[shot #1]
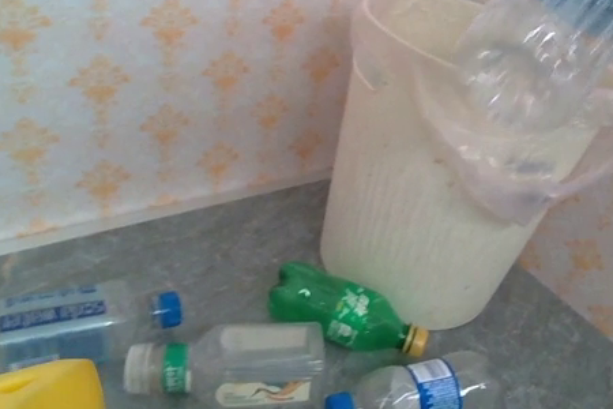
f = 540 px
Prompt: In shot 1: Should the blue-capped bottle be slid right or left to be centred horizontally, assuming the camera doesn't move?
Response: right

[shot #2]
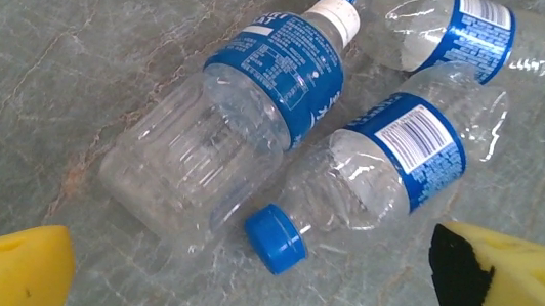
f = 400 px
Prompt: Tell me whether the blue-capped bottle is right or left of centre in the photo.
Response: right

